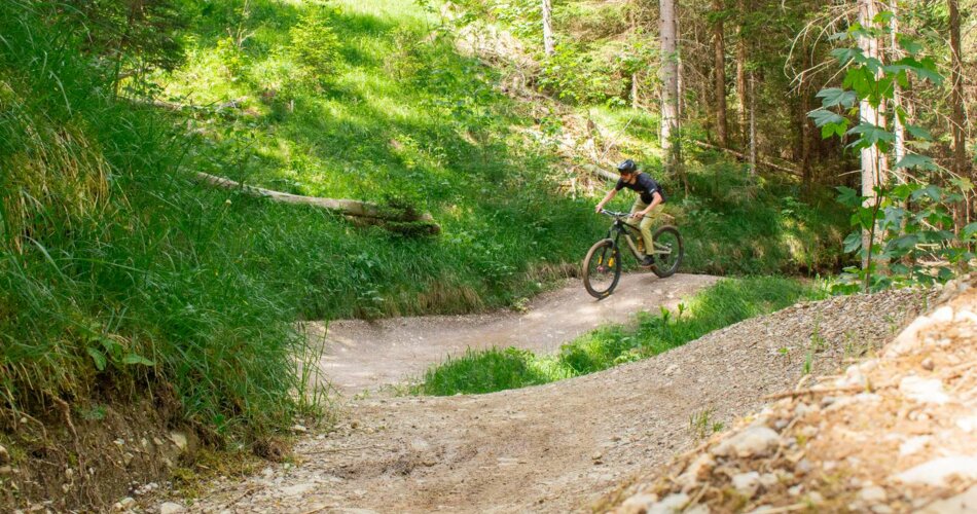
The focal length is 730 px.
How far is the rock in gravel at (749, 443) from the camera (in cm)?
207.2
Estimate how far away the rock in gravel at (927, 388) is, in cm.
213.5
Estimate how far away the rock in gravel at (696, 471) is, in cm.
207.0
